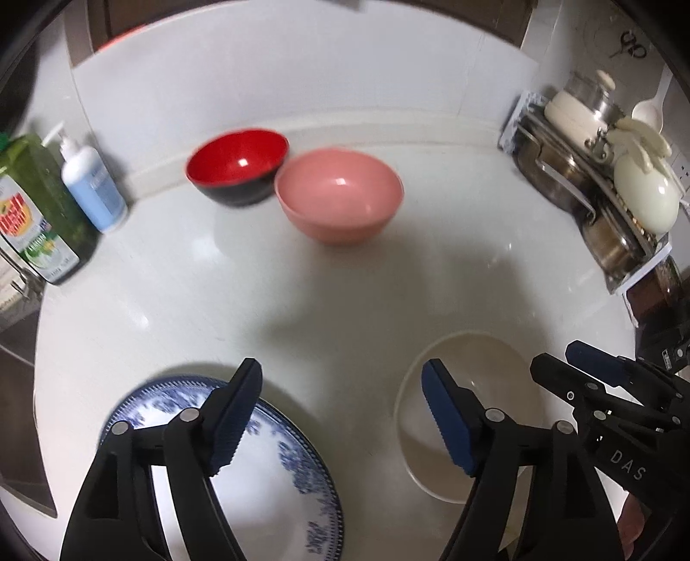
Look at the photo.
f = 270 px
Query: Any idea how far the spot at pixel (x=302, y=88) is from the spot at pixel (x=390, y=372) (cm)? A rough figure will do.
Result: 35
Query: Of the spot at pixel (x=390, y=372) and the spot at pixel (x=168, y=154), which sits deeper in the scene?
Result: spot at pixel (x=168, y=154)
Query: Please estimate how far the spot at pixel (x=139, y=261) lies from the spot at pixel (x=432, y=421). Report lengths in cm. A rough figure will do.
Result: 35
Query: What's the z-distance of the spot at pixel (x=139, y=261) from the camera (cm)? A rough figure will do.
Result: 25
